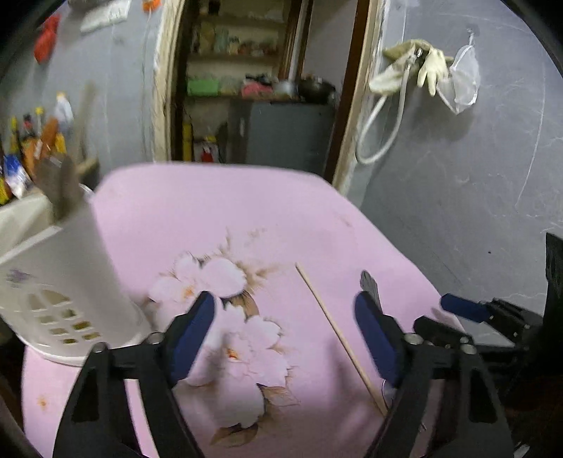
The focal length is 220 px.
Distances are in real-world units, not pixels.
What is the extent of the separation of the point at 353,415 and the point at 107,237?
1.069 feet

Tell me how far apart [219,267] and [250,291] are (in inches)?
1.65

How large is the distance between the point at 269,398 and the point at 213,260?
148mm

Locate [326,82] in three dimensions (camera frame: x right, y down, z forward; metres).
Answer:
(0.239, -0.855, 0.956)

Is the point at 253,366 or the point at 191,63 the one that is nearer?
the point at 253,366

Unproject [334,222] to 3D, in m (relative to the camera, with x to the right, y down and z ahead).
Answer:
(0.077, -0.023, 0.315)

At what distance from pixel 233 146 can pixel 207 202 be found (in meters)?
1.07

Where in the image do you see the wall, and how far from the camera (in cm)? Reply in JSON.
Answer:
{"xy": [457, 183], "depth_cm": 49.0}

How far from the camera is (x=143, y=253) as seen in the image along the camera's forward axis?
0.690ft

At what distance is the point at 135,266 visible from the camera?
19.5 cm

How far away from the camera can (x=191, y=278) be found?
0.20 metres

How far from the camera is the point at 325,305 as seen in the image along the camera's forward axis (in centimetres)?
20.0

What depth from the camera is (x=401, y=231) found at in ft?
2.46

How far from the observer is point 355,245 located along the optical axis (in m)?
0.28

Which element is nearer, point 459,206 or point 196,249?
point 196,249

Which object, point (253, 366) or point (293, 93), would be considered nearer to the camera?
point (253, 366)

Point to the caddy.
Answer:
[67,282]

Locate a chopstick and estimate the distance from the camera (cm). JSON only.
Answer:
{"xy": [338, 335], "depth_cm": 17.5}

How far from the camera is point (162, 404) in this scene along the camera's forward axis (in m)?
0.04

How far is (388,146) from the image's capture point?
0.70 metres
